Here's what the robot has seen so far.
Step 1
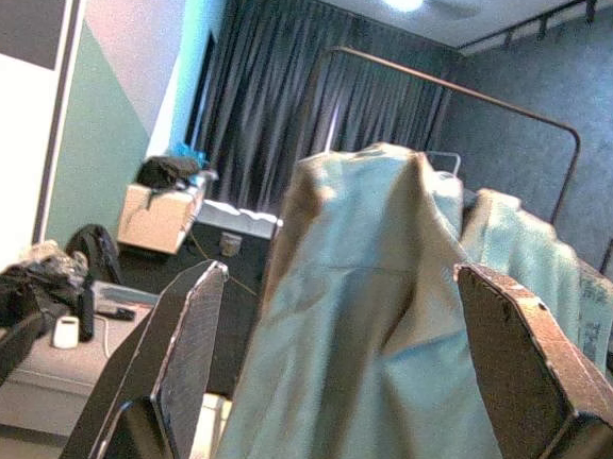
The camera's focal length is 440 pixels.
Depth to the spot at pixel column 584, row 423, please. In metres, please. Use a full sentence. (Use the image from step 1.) Along the camera's viewing axis, the spot at pixel column 584, row 423 is 0.066 metres out.
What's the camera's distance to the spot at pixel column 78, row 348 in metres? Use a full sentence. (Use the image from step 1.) The camera sees the spot at pixel column 78, row 348 at a depth of 0.953 metres.
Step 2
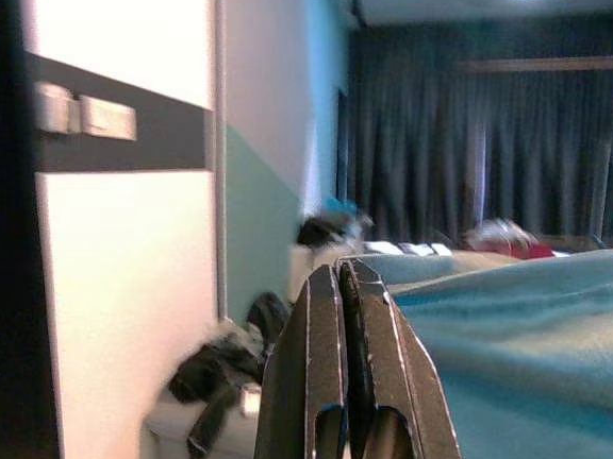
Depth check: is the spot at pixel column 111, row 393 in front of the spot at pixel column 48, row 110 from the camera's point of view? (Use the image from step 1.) Yep.
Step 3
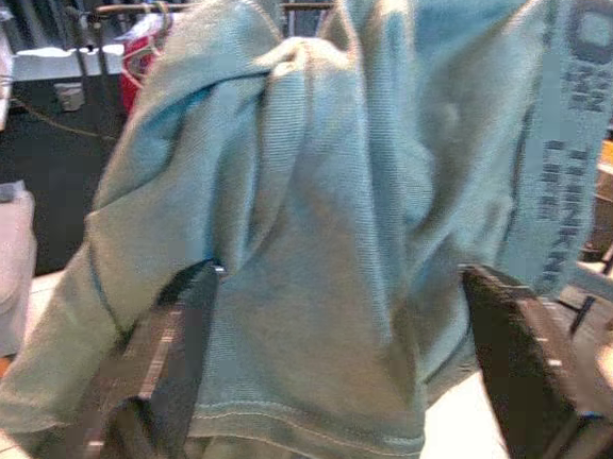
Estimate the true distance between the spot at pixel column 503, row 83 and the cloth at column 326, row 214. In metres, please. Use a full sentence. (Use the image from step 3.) The distance separating the spot at pixel column 503, row 83 and the cloth at column 326, row 214 is roughly 0.064 metres.
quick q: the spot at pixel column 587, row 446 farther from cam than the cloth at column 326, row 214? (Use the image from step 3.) Nope.
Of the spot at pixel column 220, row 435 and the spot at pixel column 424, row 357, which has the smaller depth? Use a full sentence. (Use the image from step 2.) Between the spot at pixel column 220, row 435 and the spot at pixel column 424, row 357, the one closer to the camera is the spot at pixel column 424, row 357.
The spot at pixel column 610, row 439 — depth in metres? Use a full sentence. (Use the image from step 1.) The z-distance from the camera to the spot at pixel column 610, row 439 is 0.067 metres.
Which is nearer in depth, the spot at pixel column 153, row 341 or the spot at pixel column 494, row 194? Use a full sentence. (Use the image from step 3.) Measured from the camera, the closer of the spot at pixel column 153, row 341 and the spot at pixel column 494, row 194 is the spot at pixel column 153, row 341.
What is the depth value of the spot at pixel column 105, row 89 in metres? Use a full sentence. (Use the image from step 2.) Seen from the camera, the spot at pixel column 105, row 89 lies at a depth of 0.876 metres.
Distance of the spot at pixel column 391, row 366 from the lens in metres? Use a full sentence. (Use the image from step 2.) The spot at pixel column 391, row 366 is at a depth of 0.071 metres.
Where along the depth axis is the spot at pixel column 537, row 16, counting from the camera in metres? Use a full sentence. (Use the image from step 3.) Looking through the camera, the spot at pixel column 537, row 16 is about 0.122 metres away.
